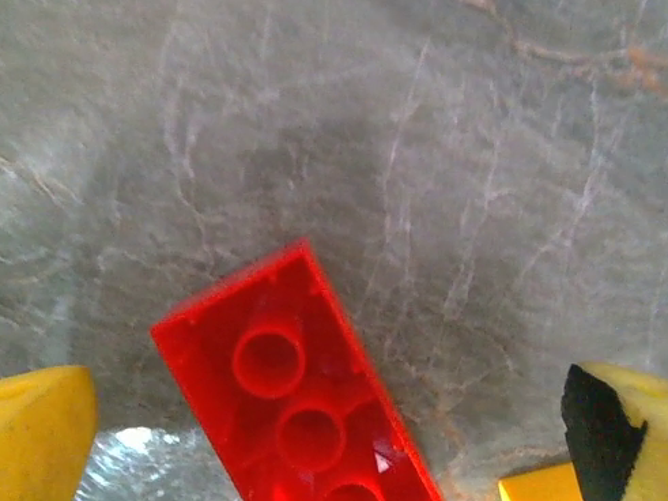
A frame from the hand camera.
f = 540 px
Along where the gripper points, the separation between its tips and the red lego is 1 centimeter.
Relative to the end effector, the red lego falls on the left.
